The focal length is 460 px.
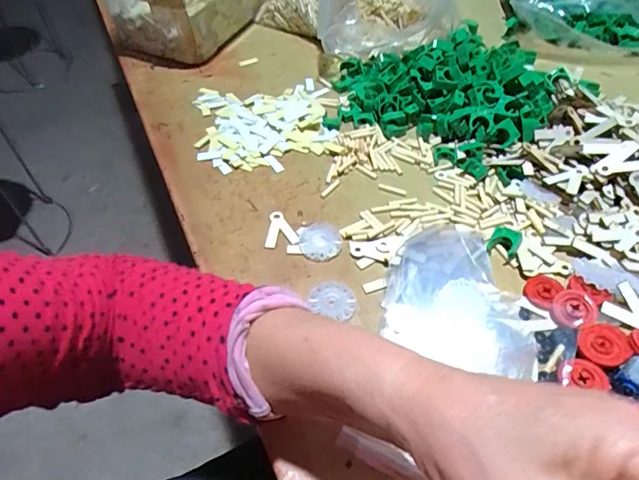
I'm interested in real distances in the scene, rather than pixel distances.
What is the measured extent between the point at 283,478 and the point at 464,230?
0.264m

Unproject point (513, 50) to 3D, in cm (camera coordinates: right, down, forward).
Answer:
(26.0, -25.3, 61.3)

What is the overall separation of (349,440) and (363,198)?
0.235m

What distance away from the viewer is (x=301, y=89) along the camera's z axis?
59.0 cm

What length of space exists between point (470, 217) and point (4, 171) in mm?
1502

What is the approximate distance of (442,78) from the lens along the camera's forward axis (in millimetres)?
501

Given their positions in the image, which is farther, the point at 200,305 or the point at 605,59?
the point at 605,59

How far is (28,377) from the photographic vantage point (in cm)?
25.4

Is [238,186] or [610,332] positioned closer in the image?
[610,332]

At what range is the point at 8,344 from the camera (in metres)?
0.230

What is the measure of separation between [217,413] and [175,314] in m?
0.865

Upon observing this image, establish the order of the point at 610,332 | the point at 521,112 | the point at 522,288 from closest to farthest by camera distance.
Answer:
the point at 610,332
the point at 522,288
the point at 521,112

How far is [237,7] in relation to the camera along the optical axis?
64.5 centimetres

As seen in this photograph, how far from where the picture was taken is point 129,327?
0.942ft

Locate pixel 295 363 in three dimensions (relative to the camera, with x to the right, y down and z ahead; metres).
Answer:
(-0.012, 0.061, 0.226)

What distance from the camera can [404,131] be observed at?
0.521 metres

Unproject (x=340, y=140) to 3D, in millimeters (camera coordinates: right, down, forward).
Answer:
(24, -112, 515)

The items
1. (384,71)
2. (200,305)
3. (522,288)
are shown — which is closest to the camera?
(200,305)

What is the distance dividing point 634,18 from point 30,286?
0.764 metres

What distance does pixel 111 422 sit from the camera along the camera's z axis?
100.0 centimetres

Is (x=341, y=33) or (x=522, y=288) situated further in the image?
(x=341, y=33)

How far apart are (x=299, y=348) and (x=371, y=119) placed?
0.376m

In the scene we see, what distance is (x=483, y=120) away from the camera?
1.604ft
